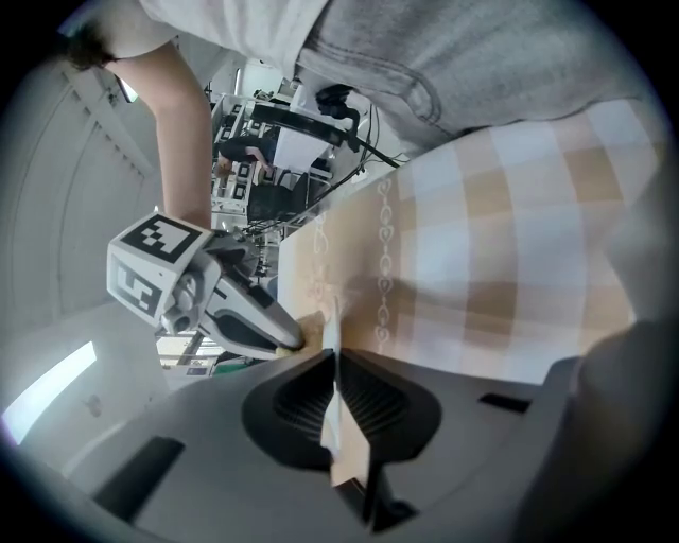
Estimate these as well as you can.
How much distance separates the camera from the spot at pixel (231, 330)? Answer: From where the picture was taken, the spot at pixel (231, 330) is about 142 mm away.
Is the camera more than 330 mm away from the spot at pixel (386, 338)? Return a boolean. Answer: false
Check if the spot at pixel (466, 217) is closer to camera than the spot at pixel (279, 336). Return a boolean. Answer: true
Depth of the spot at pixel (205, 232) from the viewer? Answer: The camera is separated from the spot at pixel (205, 232) by 118 mm.
